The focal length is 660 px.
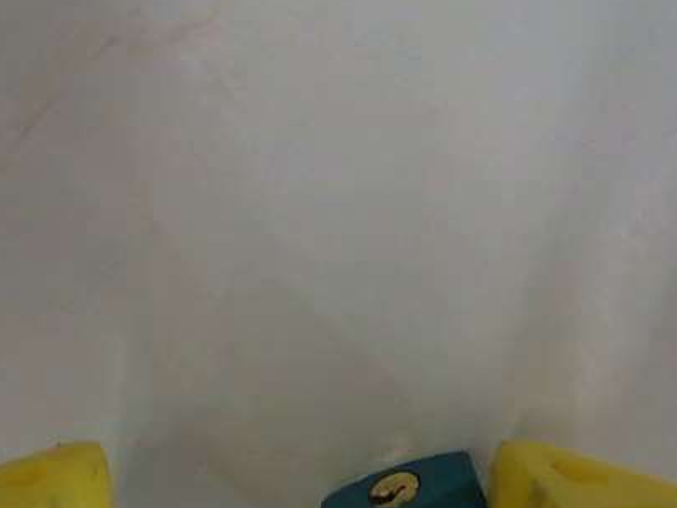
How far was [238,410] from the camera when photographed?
0.103 m

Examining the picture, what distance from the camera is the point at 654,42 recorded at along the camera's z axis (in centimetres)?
8.8

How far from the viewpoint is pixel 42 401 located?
10.3 centimetres

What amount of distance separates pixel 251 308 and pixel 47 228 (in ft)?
0.107

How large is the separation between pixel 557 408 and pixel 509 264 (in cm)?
2.5

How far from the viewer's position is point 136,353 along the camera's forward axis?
10.0 centimetres

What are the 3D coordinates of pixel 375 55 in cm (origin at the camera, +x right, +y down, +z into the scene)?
(0.5, -2.7, 8.8)

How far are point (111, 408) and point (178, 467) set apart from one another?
0.048 feet

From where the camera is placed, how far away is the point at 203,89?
0.292 ft

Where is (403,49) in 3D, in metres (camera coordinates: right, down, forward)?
(0.009, -0.027, 0.088)

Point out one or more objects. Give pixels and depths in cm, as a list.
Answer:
- pale veined table (338, 84): 8.9 cm

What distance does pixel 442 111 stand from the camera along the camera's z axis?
90 mm

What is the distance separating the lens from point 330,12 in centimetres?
8.7

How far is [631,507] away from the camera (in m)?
0.074

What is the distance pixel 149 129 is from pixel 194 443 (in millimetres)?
50
